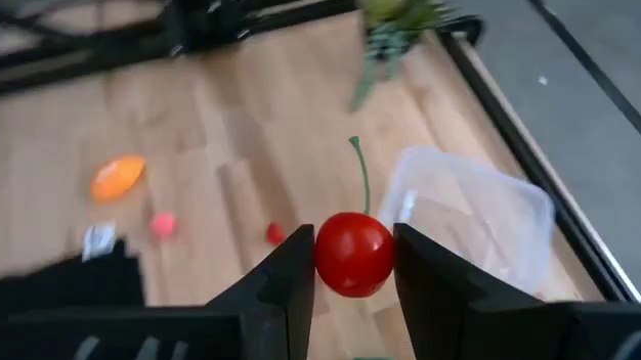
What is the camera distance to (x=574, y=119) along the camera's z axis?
1518mm

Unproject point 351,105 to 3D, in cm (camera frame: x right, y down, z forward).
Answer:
(4.7, -11.2, 50.4)

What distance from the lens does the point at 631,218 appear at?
133.2 cm

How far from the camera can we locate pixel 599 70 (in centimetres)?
162.5

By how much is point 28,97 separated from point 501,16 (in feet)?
6.67

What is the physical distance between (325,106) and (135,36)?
1.070 feet

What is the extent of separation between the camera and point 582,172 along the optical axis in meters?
1.41

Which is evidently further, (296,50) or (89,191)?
(296,50)

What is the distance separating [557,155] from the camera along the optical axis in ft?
4.72

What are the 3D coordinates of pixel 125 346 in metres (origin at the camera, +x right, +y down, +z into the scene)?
(-0.021, 0.018, 0.037)

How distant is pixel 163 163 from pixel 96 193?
8.8 cm

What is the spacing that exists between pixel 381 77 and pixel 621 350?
52.6 cm

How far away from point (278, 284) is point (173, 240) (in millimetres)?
400

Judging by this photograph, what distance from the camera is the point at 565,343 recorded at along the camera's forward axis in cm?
3.7

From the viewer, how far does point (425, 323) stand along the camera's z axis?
0.08 metres

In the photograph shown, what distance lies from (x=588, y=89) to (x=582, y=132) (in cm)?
26.5

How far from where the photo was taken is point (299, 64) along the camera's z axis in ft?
1.76

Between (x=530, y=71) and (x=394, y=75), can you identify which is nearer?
(x=394, y=75)

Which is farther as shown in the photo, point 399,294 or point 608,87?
point 608,87

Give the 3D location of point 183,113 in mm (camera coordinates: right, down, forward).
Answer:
(-203, -99, 496)

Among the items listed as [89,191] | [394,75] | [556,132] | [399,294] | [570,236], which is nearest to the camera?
[399,294]

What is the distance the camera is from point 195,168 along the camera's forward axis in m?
0.46

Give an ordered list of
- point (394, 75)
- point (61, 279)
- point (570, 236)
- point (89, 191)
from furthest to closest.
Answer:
point (394, 75) → point (89, 191) → point (570, 236) → point (61, 279)
